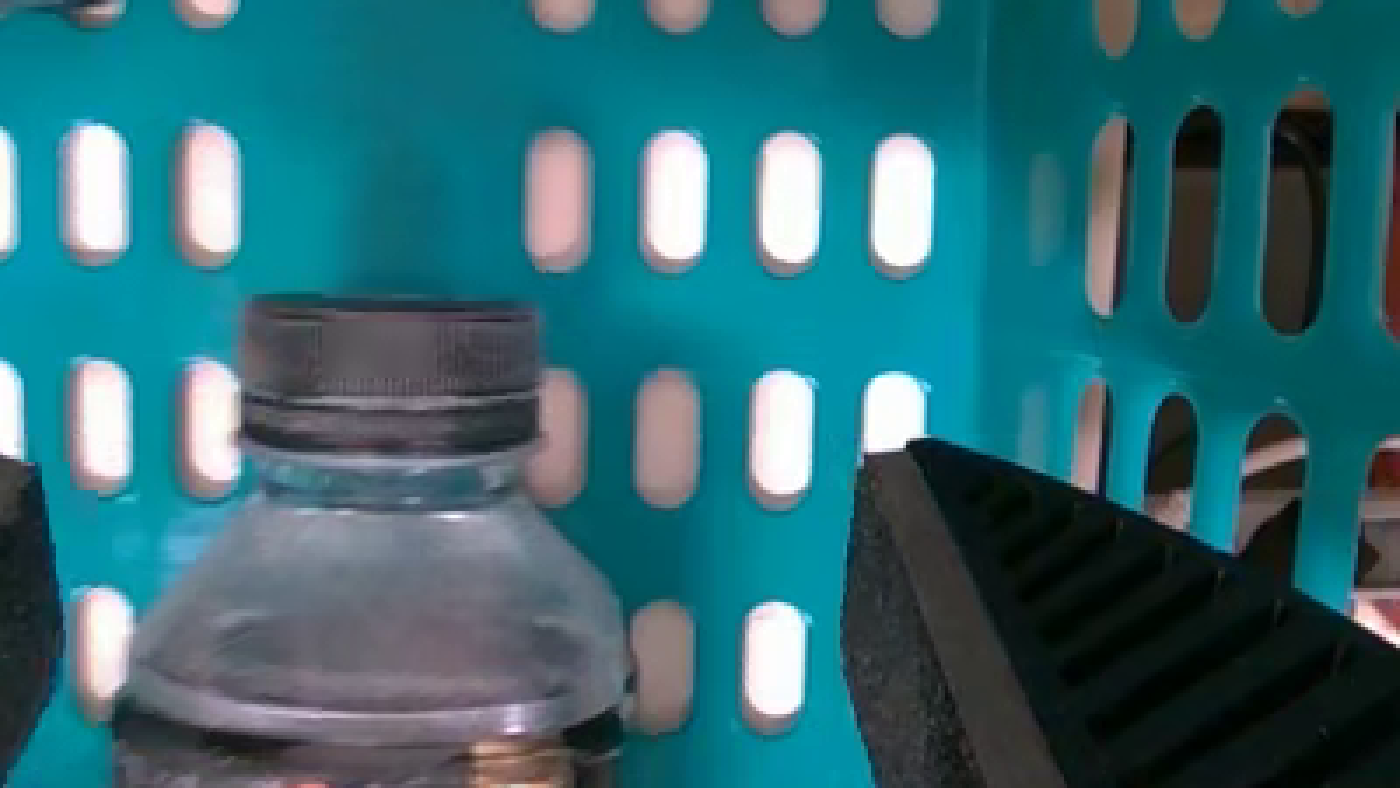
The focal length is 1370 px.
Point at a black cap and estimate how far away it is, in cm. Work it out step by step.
Location: (348, 376)
Edges: (239, 376), (537, 376)
Size in pixels = 537 − 239 = 298 px
Actual size ≈ 3.8 cm
Distance from the camera = focal length × actual size / size in pixels = 1370 × 3.8 / 298 = 17.5 cm
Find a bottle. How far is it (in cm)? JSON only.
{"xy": [372, 709], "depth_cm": 15.6}
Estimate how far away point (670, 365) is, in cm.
22.0
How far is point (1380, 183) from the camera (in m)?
0.13
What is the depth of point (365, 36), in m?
0.22
